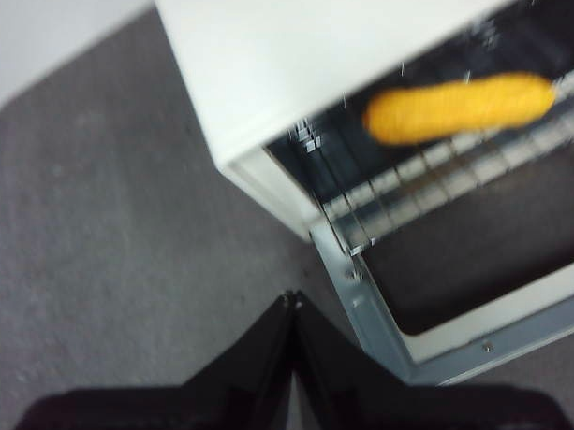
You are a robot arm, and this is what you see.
Looking at this photo, what's the depth of the corn at pixel (459, 107)? Round it. Tell me briefly. -> 11 inches from the camera.
Looking at this photo, what's the depth of the table at pixel (127, 237)? Round it. Tell me briefly. -> 21 inches from the camera.
Looking at this photo, what's the depth of the surface at (181, 264)? Round it. Tell me briefly. -> 19 inches from the camera.
Looking at this photo, what's the depth of the surface at (467, 193)? Round it. Tell me briefly. -> 16 inches from the camera.
Looking at this photo, what's the depth of the surface at (17, 227)? Round it. Tell me briefly. -> 24 inches from the camera.
